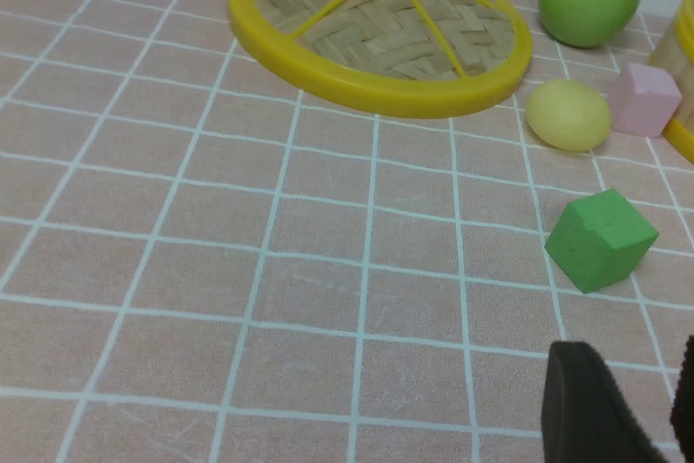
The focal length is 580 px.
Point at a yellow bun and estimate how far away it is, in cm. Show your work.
Location: (567, 108)
Endpoints: (528, 98), (609, 132)
Size in the image = √((609 − 528)² + (132 − 98)²) = 88 px
Physical size ≈ 5.4 cm
Depth = focal length × physical size / size in the image = 580 × 5.4 / 88 = 35.6 cm
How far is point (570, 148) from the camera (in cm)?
35.8
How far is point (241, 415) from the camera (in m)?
0.20
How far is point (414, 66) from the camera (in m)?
0.35
